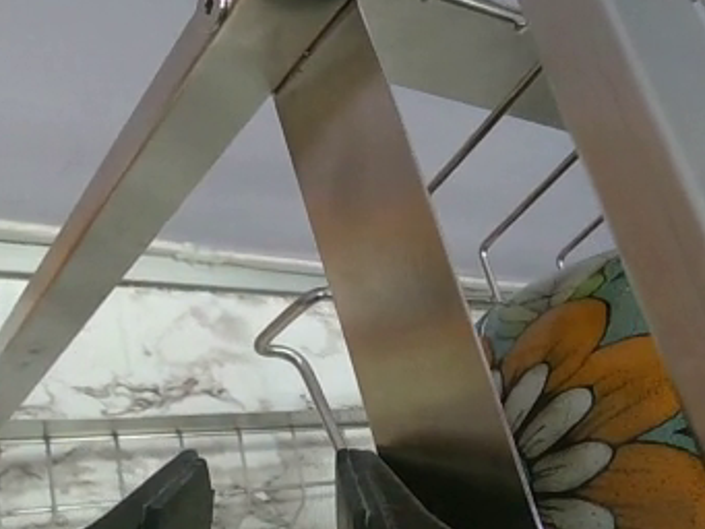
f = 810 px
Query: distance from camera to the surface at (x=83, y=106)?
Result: about 43.7 cm
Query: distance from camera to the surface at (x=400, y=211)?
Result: about 13.7 cm
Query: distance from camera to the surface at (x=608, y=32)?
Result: about 8.6 cm
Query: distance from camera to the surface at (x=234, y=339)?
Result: about 55.9 cm
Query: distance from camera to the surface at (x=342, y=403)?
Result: about 58.7 cm
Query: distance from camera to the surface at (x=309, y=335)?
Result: about 60.2 cm
